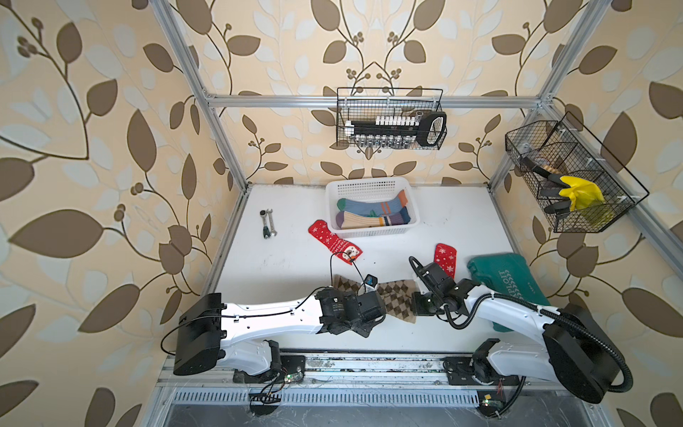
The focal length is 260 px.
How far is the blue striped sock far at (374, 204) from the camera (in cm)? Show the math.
Edge pixels: (341, 209), (408, 200)
Physical size ≈ 28.2 cm
Size in the image = √((408 − 341)² + (209 − 200)²) = 68 px
Depth = focal length × physical size ÷ size in the image = 260 × 28.2 ÷ 68 = 107.8 cm
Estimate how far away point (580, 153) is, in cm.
75.5
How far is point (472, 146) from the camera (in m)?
1.105
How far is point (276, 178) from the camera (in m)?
1.241
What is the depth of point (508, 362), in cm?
58.8
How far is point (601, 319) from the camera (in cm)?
72.1
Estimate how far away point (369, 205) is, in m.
1.137
